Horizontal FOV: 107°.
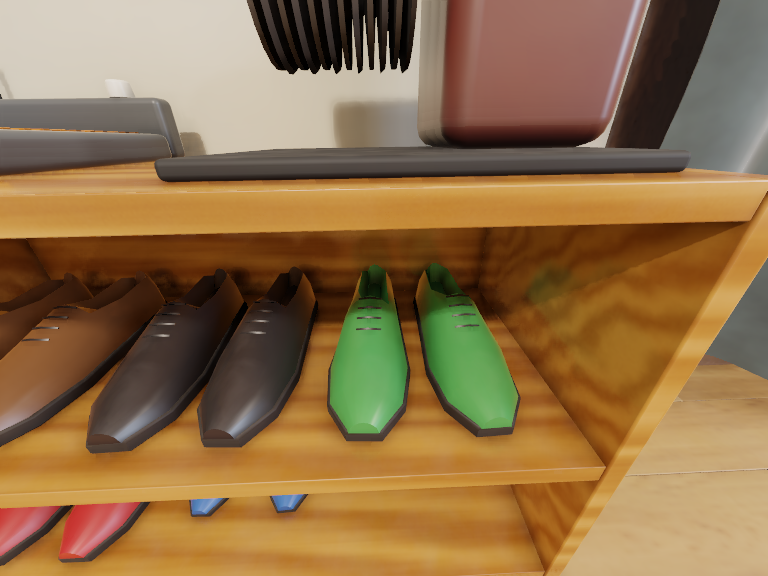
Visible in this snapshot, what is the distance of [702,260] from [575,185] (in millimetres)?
107

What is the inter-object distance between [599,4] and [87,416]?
21.58 inches

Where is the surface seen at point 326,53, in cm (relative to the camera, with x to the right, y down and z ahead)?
(-4.8, -19.6, 23.7)

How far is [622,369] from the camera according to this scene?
223mm

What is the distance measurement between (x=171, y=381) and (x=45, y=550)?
32.9 centimetres

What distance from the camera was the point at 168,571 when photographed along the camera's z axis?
0.34 m

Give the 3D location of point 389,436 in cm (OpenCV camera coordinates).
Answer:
(0.5, 14.1, 26.9)

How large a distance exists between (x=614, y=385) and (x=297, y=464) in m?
0.27

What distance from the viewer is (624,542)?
39.3 centimetres

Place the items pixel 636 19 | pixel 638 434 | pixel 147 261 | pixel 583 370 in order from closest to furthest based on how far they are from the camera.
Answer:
1. pixel 636 19
2. pixel 638 434
3. pixel 583 370
4. pixel 147 261

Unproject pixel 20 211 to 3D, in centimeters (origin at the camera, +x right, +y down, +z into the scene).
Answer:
(-16.6, -3.5, 12.9)

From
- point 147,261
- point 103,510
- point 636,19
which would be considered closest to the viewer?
point 636,19

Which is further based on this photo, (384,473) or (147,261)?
(147,261)

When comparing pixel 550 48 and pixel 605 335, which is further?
pixel 605 335

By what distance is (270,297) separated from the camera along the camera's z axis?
1.344 feet

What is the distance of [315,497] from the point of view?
0.41 meters

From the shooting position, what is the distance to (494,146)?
8.63 inches

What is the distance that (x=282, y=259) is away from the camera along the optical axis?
1.619ft

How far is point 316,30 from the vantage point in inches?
8.06

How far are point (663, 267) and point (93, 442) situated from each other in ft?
1.54

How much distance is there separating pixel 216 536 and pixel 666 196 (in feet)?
1.86

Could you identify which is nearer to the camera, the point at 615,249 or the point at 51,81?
the point at 615,249

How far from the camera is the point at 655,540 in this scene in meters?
0.40
